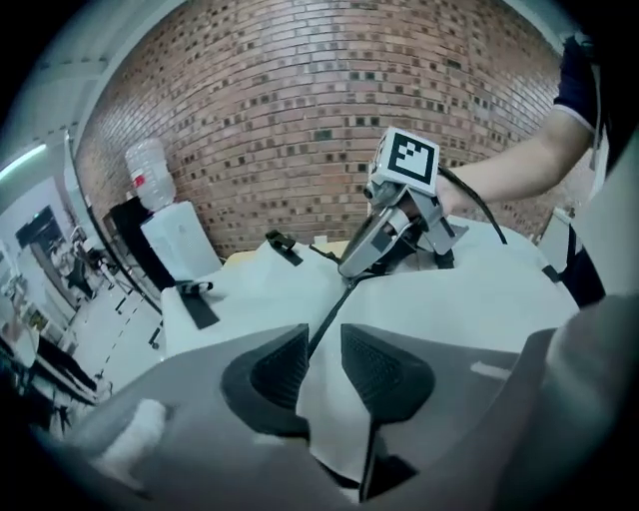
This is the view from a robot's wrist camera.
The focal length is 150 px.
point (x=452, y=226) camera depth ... 16.3 cm.
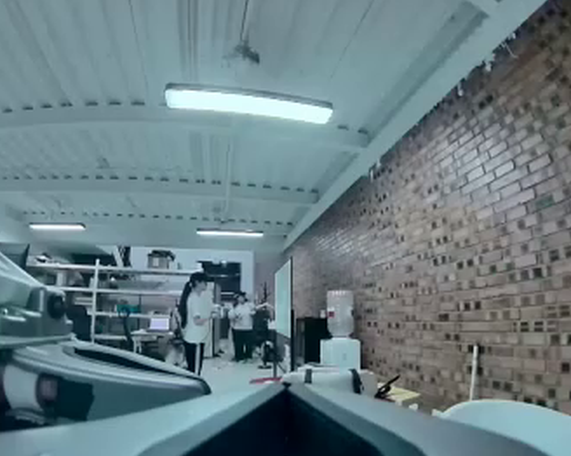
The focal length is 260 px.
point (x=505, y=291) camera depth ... 105.2 cm.
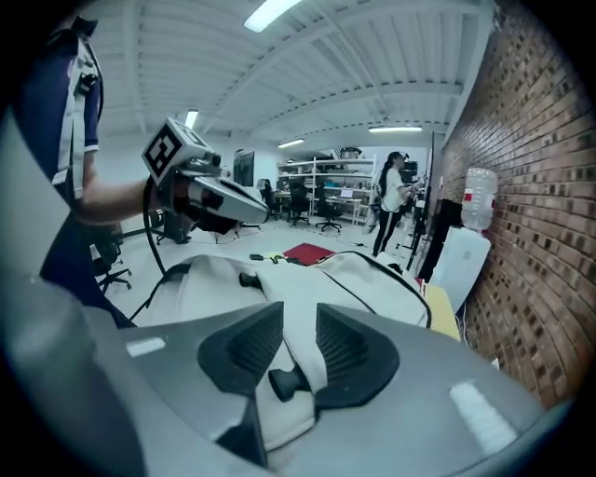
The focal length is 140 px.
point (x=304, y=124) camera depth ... 353.1 cm.
